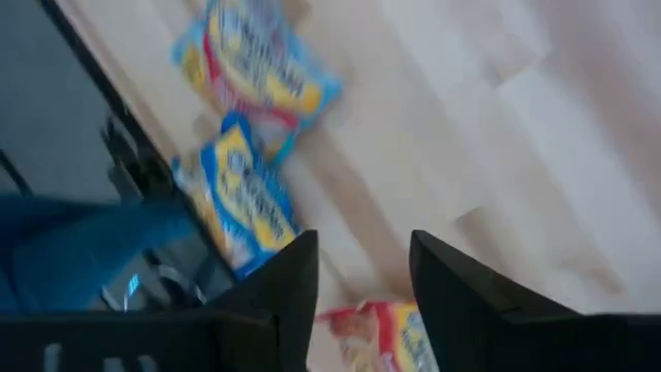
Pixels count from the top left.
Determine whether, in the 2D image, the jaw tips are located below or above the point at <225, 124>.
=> Below
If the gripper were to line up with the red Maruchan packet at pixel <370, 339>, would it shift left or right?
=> Right
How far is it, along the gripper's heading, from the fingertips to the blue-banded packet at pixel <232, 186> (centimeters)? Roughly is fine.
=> About 19 centimeters
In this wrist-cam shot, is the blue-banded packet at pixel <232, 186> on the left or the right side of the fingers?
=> Left
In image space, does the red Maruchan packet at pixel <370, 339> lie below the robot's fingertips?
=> Yes
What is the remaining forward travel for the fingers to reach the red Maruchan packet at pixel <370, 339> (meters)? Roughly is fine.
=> About 0.16 meters
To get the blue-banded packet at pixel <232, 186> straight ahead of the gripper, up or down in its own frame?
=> Down
